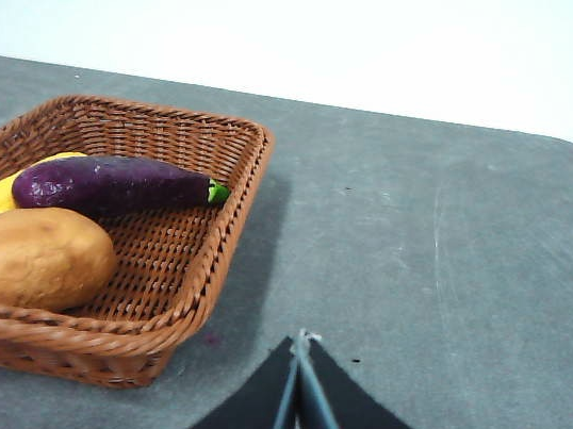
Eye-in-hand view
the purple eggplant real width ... 37 millimetres
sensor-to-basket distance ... 197 millimetres
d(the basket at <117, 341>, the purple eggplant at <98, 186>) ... 126 millimetres
